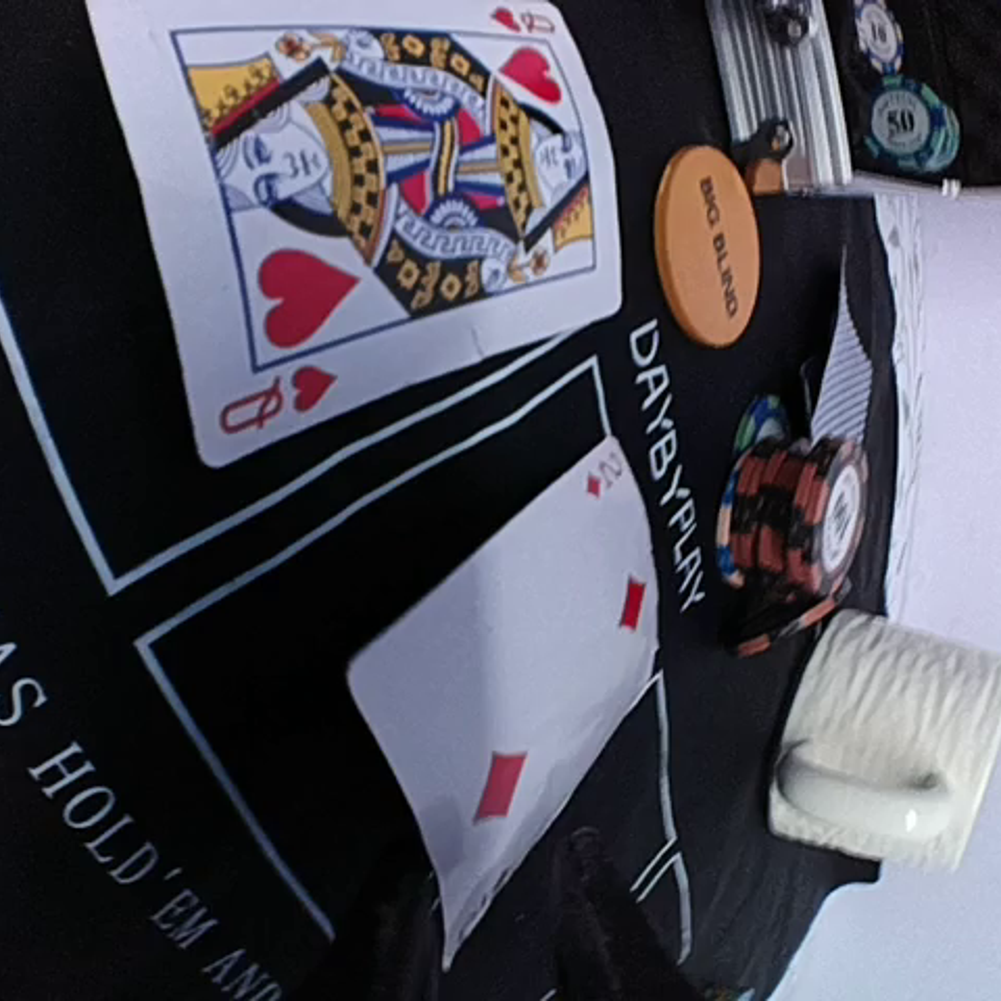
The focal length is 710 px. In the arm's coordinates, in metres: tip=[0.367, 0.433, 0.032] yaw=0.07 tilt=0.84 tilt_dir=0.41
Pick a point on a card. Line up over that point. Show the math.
Card: at (380, 199)
Where the gripper would land: (461, 841)
Error right in the image ≈ -0.003 m
Error up in the image ≈ 0.090 m
Image right, in the arm's axes = (cos(yaw), sin(yaw)) = (cos(0.07), sin(0.07)) = (0.998, 0.070)
Image up, in the arm's axes = (-sin(yaw), cos(yaw)) = (-0.070, 0.998)
Move = error right · image right + error up · image up = -0.003 · (0.998, 0.070) + 0.090 · (-0.070, 0.998) = (-0.009, 0.090) m
Goal = tip + move = (0.367, 0.433) + (-0.009, 0.090) = (0.358, 0.523) m
Length of the move = √((-0.009)² + 0.090²) = 0.090 m
Lined up to begin with (within 0.02 m)? 0.090 ≥ 0.02, so no
